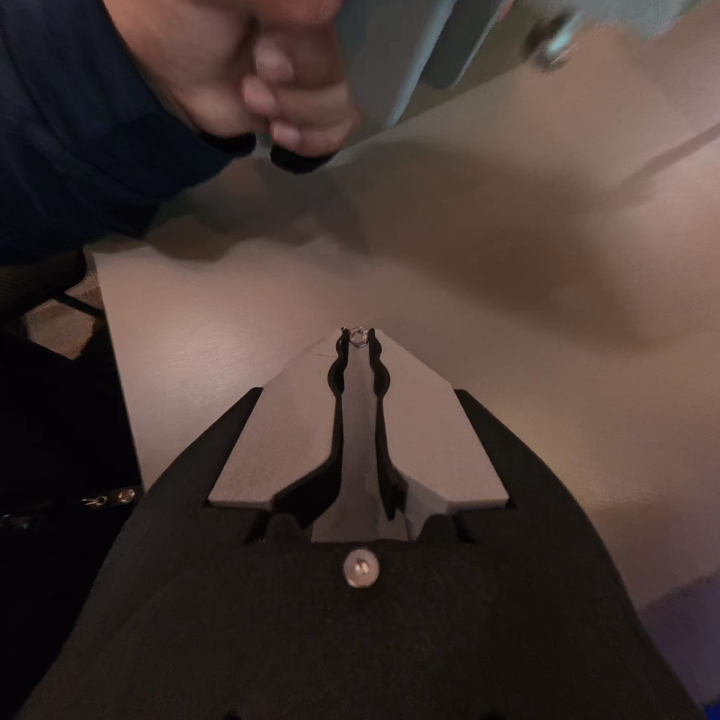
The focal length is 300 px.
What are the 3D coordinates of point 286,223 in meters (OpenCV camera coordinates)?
(-0.051, -0.094, 0.209)

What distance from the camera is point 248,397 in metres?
0.092

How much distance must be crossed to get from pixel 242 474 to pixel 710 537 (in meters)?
0.223

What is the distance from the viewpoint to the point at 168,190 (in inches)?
7.44

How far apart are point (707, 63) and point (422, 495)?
1.205ft

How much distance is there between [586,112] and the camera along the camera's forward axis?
0.213 metres

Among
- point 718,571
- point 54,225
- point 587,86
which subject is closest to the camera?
point 718,571

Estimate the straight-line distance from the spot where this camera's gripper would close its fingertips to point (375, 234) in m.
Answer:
0.086

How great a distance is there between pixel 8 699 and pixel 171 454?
0.541 feet

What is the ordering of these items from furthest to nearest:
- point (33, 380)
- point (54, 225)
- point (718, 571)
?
1. point (33, 380)
2. point (54, 225)
3. point (718, 571)

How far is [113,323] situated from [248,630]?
22.4 centimetres

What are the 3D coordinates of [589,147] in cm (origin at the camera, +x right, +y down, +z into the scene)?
(15.6, -14.5, 20.6)

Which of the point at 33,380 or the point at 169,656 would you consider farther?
the point at 33,380

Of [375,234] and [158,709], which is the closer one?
[158,709]

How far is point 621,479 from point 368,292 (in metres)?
0.172

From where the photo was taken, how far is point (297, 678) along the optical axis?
0.039 metres

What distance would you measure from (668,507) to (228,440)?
0.211 m

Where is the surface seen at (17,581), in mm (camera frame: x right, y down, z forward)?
(-210, 136, 185)

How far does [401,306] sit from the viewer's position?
18.9 cm

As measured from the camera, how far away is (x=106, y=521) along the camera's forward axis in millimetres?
235

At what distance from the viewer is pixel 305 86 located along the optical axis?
116 mm

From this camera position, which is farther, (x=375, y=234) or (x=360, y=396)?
(x=375, y=234)

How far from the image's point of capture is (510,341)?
179mm

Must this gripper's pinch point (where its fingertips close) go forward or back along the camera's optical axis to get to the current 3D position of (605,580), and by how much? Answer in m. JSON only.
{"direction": "back", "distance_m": 0.101}

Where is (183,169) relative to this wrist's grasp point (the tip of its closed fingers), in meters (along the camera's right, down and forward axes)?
(-0.103, -0.097, 0.023)

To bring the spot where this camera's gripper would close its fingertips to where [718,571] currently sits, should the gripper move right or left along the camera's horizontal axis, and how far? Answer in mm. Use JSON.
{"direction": "right", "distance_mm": 173}

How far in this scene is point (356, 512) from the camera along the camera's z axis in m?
0.163
